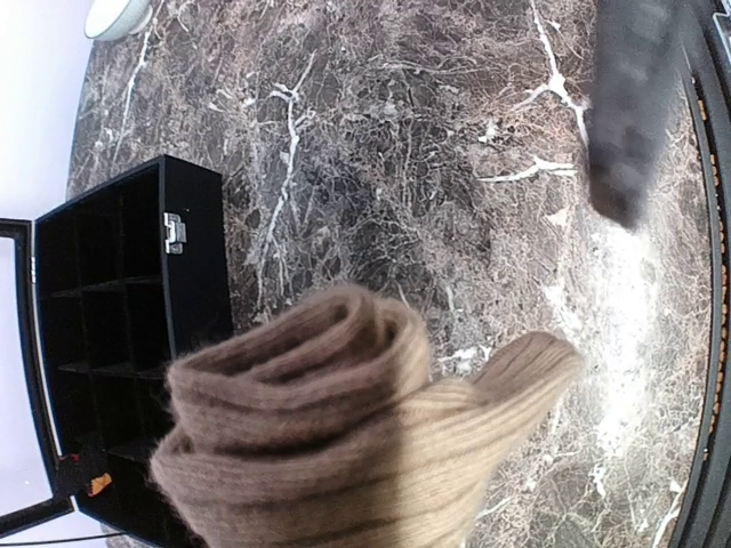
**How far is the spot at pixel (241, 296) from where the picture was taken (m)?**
0.331 m

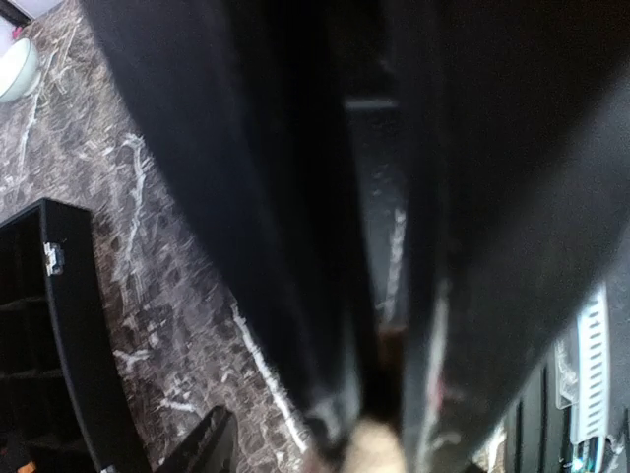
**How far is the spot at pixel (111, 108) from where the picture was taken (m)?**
0.351 m

